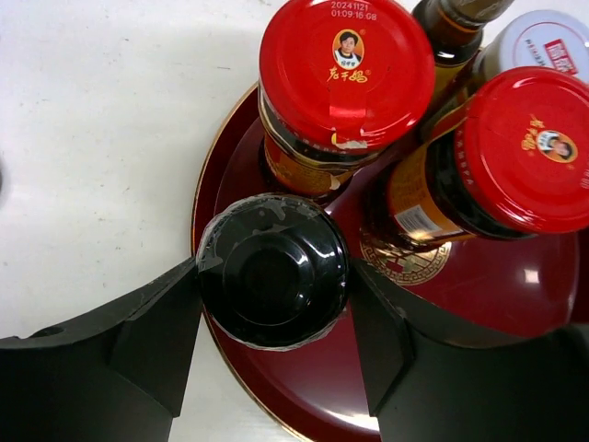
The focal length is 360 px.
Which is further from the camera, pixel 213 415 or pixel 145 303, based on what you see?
pixel 213 415

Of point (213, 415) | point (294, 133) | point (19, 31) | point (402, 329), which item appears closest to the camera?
point (402, 329)

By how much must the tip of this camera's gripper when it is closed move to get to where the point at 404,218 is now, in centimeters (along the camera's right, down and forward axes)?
(7.1, -2.1, 5.4)

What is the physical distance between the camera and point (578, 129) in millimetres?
136

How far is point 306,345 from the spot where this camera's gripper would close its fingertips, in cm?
12.0

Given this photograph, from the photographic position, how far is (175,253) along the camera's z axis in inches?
9.86

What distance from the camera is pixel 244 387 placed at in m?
0.219

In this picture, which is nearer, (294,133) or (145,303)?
(145,303)

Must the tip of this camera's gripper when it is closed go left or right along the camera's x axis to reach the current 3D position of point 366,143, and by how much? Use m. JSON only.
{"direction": "right", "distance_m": 0.033}

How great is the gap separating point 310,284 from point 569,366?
0.290 ft

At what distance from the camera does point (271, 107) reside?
131 millimetres

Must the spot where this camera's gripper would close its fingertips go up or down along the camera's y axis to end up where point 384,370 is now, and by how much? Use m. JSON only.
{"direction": "down", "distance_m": 0.022}

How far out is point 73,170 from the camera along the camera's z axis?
0.251 m

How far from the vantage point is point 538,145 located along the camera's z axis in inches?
5.25

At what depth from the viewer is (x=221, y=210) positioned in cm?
25.1

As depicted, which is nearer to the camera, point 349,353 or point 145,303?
point 145,303

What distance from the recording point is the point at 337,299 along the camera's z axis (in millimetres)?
128

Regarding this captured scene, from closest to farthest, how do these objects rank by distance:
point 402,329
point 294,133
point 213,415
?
point 402,329 → point 294,133 → point 213,415

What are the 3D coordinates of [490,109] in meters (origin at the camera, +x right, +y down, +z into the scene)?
(0.076, -0.044, 0.133)

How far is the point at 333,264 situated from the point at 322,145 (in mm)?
43

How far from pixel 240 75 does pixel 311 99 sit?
168 mm

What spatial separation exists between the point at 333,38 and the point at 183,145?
0.528 feet

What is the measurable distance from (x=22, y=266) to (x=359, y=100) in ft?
0.802

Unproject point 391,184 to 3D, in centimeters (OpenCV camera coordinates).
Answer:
(6.2, -2.5, 21.3)

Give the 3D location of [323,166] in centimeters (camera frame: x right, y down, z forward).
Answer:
(1.5, -2.5, 15.2)

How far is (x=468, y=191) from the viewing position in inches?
5.38

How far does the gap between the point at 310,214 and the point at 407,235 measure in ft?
0.359
